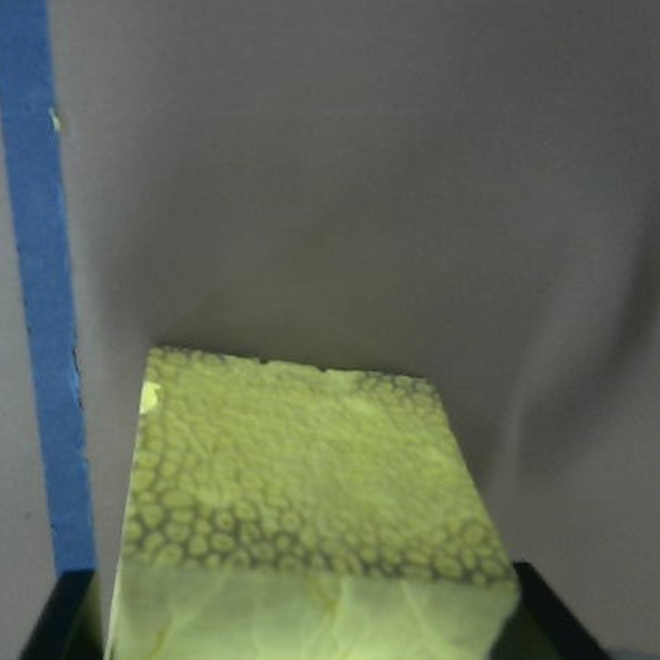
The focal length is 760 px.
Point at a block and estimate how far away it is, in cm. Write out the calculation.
Pixel: (296, 542)
Edges: (123, 525), (512, 569)
Span in pixels = sqrt((512 - 123)^2 + (569 - 525)^2) = 391 px
Physical span ≈ 5.7 cm
Depth = focal length * physical span / span in pixels = 760 * 5.7 / 391 = 11.1 cm
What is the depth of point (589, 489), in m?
0.18
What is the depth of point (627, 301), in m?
0.15
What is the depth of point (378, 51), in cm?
13.2
